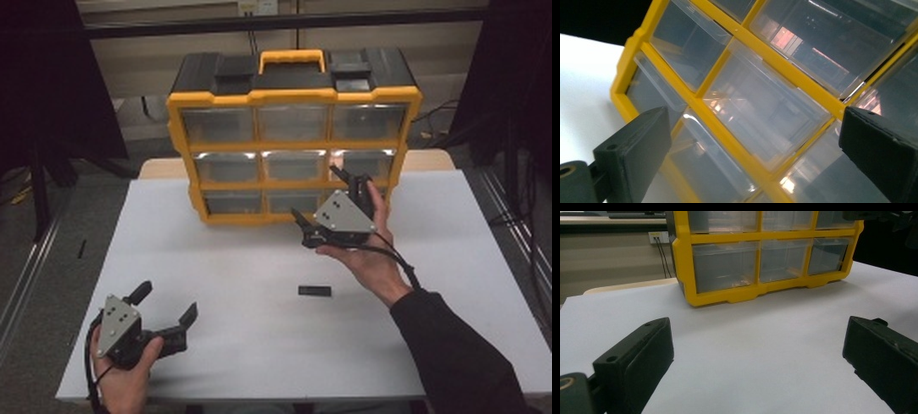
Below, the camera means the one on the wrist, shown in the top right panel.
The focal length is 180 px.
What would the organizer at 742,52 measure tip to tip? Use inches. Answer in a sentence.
Taking its longest dimension, the organizer at 742,52 measures about 4.4 inches.
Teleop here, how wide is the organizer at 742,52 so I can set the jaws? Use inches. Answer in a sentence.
In reality, the organizer at 742,52 is 3.1 inches wide.
